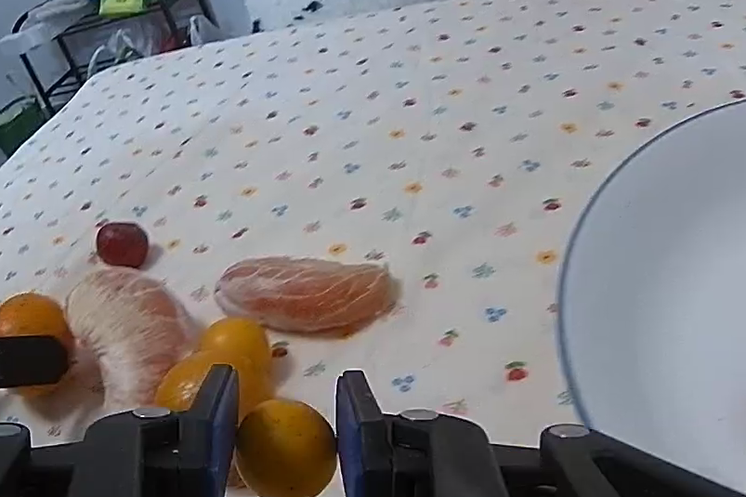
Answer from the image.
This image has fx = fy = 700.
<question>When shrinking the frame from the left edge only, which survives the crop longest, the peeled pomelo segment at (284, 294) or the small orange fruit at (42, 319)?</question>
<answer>the peeled pomelo segment</answer>
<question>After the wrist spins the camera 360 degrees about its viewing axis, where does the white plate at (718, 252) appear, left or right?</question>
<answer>right</answer>
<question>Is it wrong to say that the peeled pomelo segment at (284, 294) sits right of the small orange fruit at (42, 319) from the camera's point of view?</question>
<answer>no</answer>
